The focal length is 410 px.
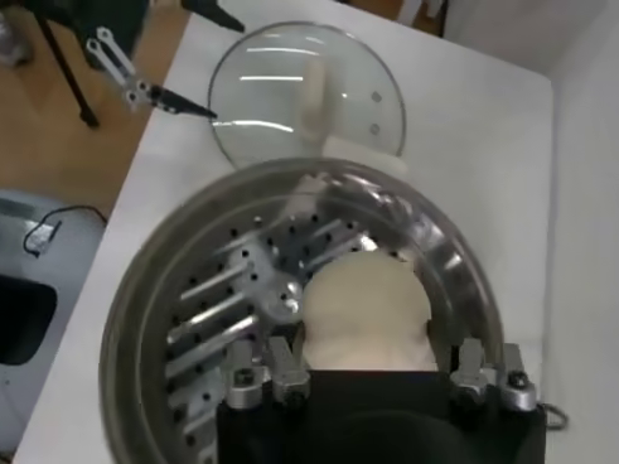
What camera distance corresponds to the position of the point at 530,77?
2.160 ft

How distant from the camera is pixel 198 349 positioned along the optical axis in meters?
0.36

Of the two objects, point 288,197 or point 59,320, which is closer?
point 288,197

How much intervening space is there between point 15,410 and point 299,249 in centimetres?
84.8

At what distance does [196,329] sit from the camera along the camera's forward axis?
0.37m

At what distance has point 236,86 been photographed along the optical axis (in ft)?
1.95

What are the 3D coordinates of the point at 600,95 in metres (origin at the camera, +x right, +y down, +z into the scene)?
(0.421, -0.198, 0.557)

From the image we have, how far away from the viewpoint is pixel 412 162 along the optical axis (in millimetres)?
587

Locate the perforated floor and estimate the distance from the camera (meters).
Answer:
(211, 328), 0.370 meters

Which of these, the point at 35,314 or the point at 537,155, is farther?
the point at 35,314

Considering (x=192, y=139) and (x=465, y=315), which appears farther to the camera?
(x=192, y=139)

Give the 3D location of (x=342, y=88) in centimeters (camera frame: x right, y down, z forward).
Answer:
(4.9, -21.0, 60.5)

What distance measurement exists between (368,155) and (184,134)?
12.22 inches

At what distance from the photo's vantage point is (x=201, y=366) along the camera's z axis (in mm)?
358

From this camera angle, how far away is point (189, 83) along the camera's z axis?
588mm

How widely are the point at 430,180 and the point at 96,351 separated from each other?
473 mm

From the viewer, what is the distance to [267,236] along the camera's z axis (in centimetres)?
39.6

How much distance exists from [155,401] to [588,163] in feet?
1.99
